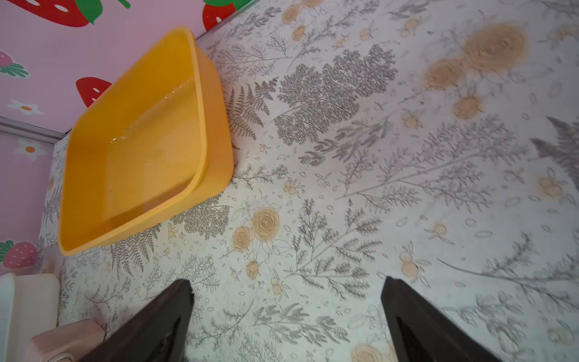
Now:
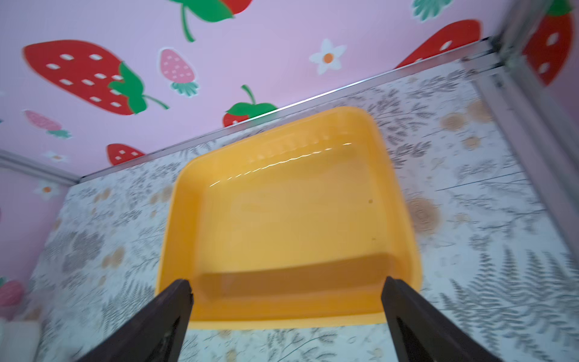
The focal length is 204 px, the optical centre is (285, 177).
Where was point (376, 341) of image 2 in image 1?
[433, 218]
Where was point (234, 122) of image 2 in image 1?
[218, 21]
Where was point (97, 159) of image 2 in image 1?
[73, 103]
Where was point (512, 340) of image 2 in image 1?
out of view
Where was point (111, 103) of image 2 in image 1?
[57, 7]
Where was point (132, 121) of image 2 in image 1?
[92, 37]
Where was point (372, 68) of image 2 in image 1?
out of view
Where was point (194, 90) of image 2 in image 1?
out of view
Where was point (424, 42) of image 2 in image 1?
out of view
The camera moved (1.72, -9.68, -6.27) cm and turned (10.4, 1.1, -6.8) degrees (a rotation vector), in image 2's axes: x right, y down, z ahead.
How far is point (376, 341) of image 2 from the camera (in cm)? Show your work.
Same point in image 1: (433, 218)
Lens distortion: small, but non-square pixels can throw off triangulation
Depth: about 23.9 cm
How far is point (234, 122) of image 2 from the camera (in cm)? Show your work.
Same point in image 1: (218, 21)
Lens distortion: small, but non-square pixels can throw off triangulation
Depth: about 50.6 cm
